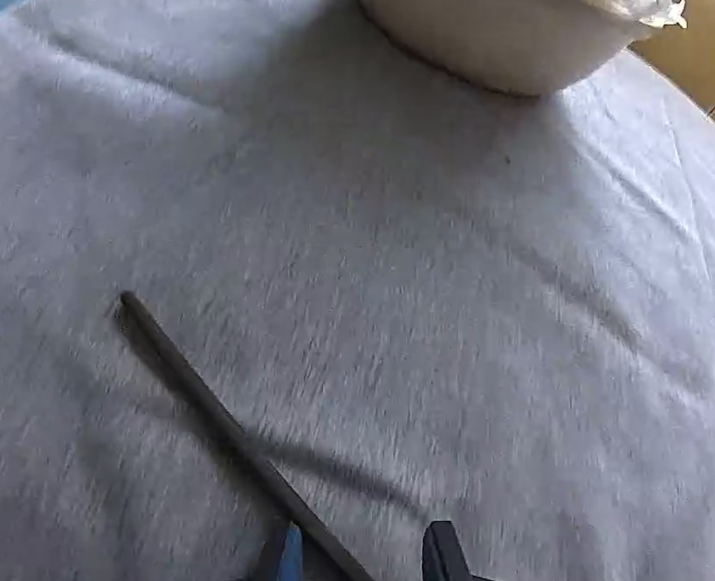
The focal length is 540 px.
Q: How much farther off is point (65, 238) than point (162, 477)?
A: 1.0 inches
Q: Judging from the image, how far is point (199, 280) from point (65, 238)?
A: 1.7 inches
Q: Estimate the camera's range to point (525, 539).
A: 5.5 inches
Q: Estimate the distance from the camera to point (199, 280).
A: 5.9 inches
